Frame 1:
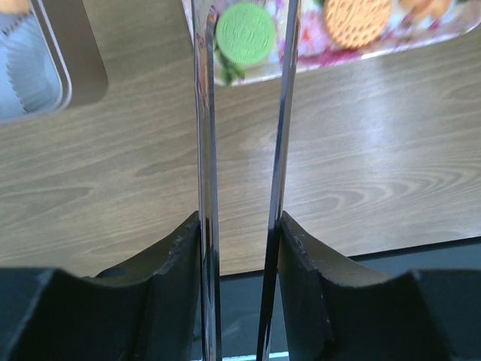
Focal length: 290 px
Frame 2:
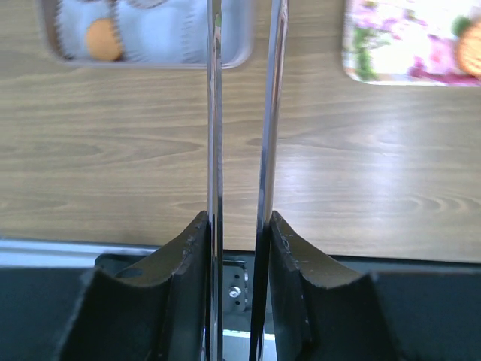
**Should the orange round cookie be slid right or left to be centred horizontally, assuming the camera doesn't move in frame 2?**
right

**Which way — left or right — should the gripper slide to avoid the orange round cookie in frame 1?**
left

